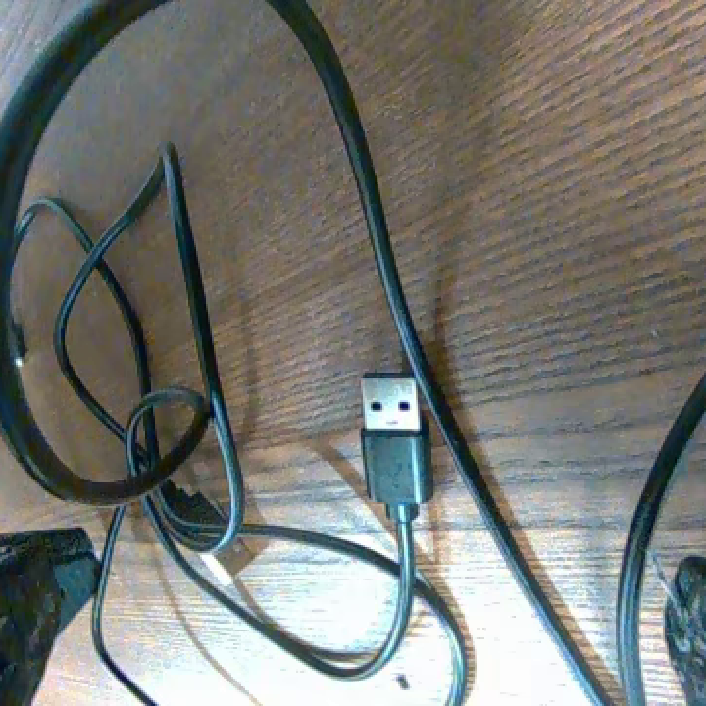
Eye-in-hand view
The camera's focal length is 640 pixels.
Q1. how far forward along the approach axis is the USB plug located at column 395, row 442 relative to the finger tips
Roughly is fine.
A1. Still 0.05 m.

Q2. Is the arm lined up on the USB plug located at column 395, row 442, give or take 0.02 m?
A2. yes

